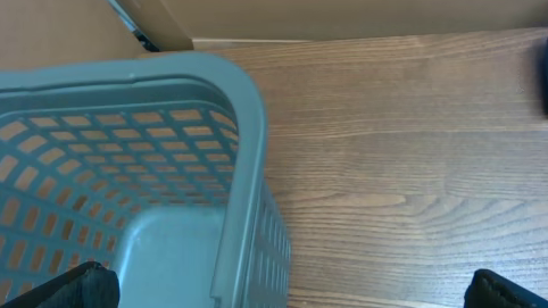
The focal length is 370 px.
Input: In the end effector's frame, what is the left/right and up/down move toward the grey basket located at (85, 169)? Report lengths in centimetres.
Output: left 22.0 cm, down 12.0 cm
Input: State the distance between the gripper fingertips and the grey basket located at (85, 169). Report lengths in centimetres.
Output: about 37.8 cm
